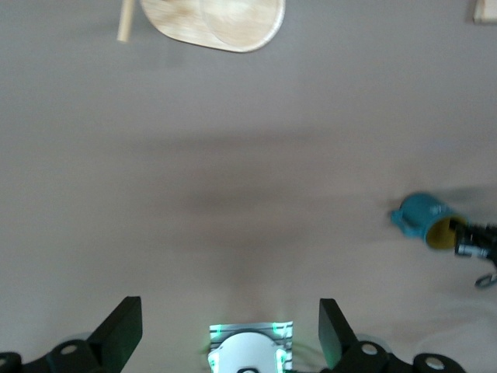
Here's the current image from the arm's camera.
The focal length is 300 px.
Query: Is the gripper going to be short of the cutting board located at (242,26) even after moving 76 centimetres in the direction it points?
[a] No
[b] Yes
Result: a
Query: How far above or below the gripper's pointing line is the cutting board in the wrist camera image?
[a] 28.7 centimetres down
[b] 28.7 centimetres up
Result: b
